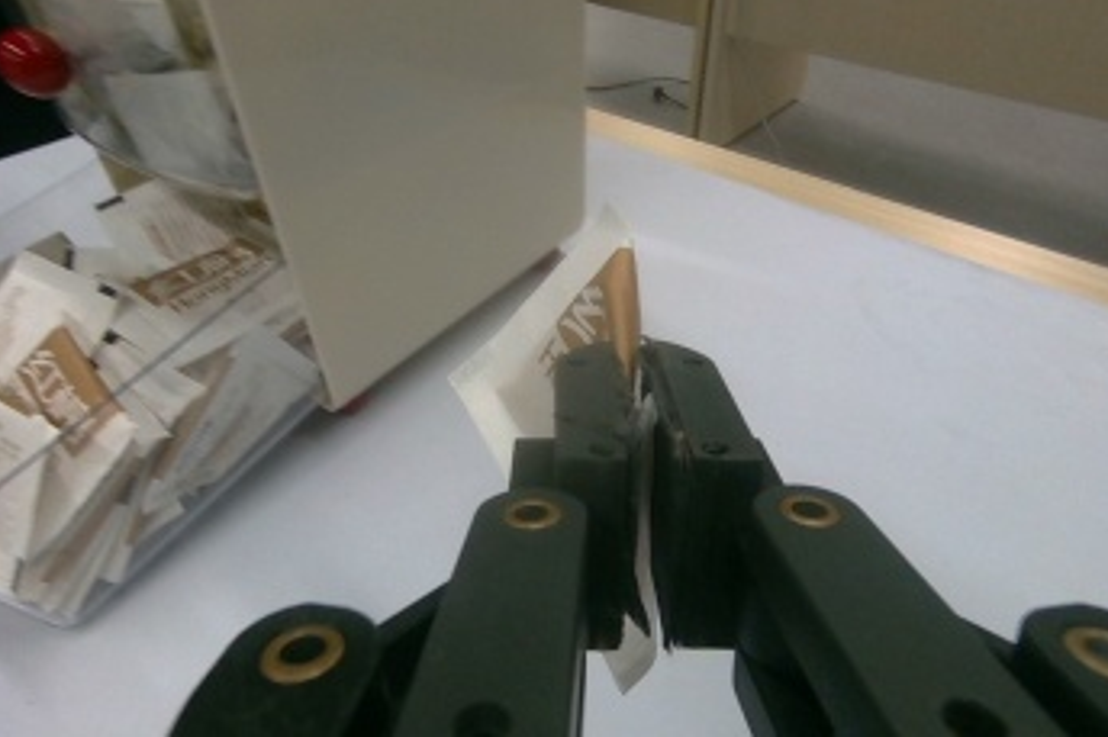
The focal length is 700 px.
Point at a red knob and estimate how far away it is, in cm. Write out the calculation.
Pixel: (30, 56)
Endpoints: (9, 83), (52, 40)
Apparent span = sqrt((52 - 9)**2 + (83 - 40)**2) = 61 px
True span ~ 1.7 cm
Depth = focal length * true span / apparent span = 700 * 1.7 / 61 = 19.5 cm
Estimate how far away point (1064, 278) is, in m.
0.359
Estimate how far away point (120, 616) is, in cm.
21.5
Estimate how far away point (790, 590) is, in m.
0.062
